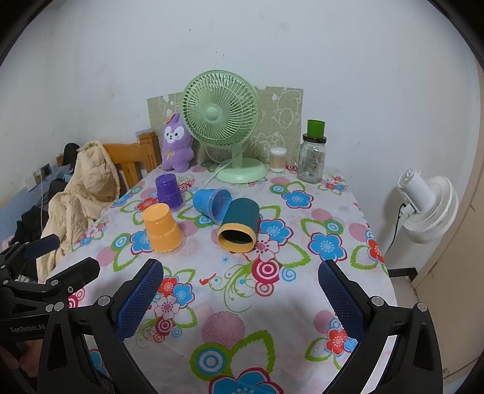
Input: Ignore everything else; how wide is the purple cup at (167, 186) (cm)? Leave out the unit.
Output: 5.7
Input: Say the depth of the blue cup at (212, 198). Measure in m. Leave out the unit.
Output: 0.362
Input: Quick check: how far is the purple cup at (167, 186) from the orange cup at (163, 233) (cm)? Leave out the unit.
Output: 14.7
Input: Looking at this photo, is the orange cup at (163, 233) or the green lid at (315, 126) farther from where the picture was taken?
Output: green lid
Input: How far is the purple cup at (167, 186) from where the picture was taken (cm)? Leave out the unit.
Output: 41.5
